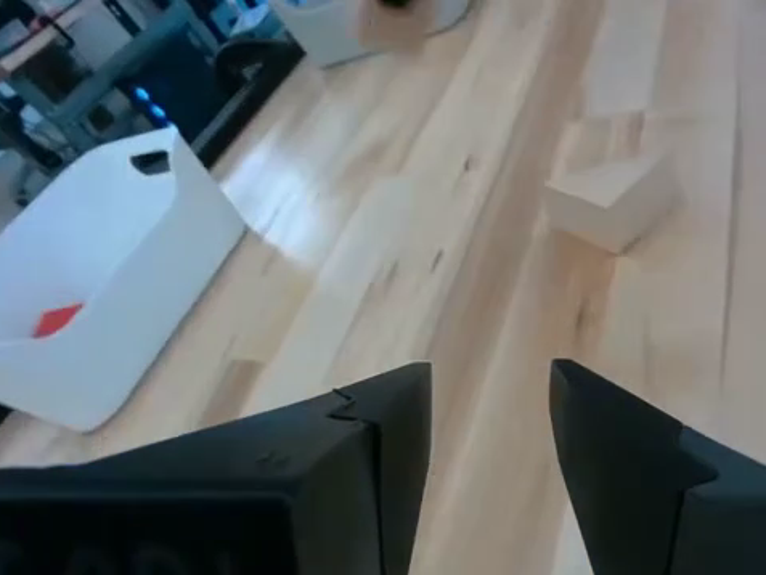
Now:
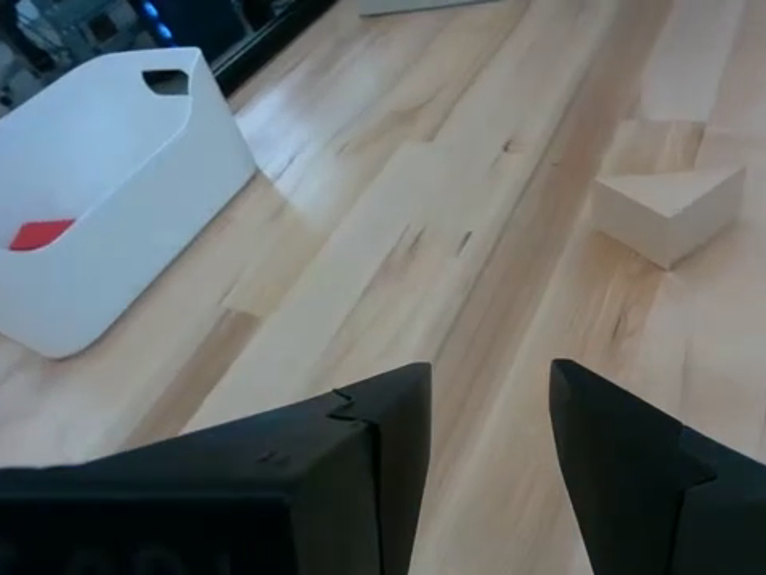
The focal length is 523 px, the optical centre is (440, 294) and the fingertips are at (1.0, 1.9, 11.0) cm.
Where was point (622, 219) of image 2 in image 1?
[572, 214]
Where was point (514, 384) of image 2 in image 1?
[495, 381]
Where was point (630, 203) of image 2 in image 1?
[572, 200]
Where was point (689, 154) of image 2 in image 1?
[633, 143]
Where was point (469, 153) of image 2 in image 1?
[434, 177]
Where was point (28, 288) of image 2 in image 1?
[50, 370]
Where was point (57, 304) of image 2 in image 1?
[79, 380]
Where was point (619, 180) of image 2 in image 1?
[564, 180]
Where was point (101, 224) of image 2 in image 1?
[107, 301]
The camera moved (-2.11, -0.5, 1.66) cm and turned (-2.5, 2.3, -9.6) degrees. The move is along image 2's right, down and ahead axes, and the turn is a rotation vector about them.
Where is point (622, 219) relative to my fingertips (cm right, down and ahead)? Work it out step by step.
In image 1: (572, 214)
Lens distortion: small
Without the rotation = (572, 214) rotated by (2.5, -2.3, 9.6) degrees = (564, 213)
Parallax in x = 564 - 622 = -58 px
Pixels from centre = 564 - 440 = 124 px
Depth = (focal length * move right - pixels from centre * move ahead) / parallax = (523 * (-2.11) - 124 * 1.66) / (-58) = (-1103.53 - 205.84) / (-58) = -1309.37 / (-58) = 22.6 cm
Right of the camera = (x - centre x) * depth / focal length = (622 - 440) * 22.6 / 523 = 7.9 cm
Down from the camera = (y - centre y) * depth / focal length = (219 - 294) * 22.6 / 523 = -3.2 cm
Offset = (right, down, depth) - fingertips = (7.9, -3.2, 22.6) - (1.0, 1.9, 11.0) = (6.9, -5.1, 11.6) cm
Would the fingertips close on that exact spot? no
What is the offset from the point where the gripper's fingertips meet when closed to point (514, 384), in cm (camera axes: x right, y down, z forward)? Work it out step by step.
In image 1: (495, 381)
Lens distortion: small
Without the rotation = (495, 381) rotated by (2.5, -2.3, 9.6) degrees = (460, 364)
Parallax in x = 460 - 514 = -54 px
Pixels from centre = 460 - 440 = 20 px
Depth = (focal length * move right - pixels from centre * move ahead) / parallax = (523 * (-2.11) - 20 * 1.66) / (-54) = (-1103.53 - 33.2) / (-54) = -1136.73 / (-54) = 21.1 cm
Right of the camera = (x - centre x) * depth / focal length = (514 - 440) * 21.1 / 523 = 3.0 cm
Down from the camera = (y - centre y) * depth / focal length = (384 - 294) * 21.1 / 523 = 3.6 cm
Offset = (right, down, depth) - fingertips = (3.0, 3.6, 21.1) - (1.0, 1.9, 11.0) = (2.0, 1.7, 10.1) cm
Would the fingertips close on that exact spot? no
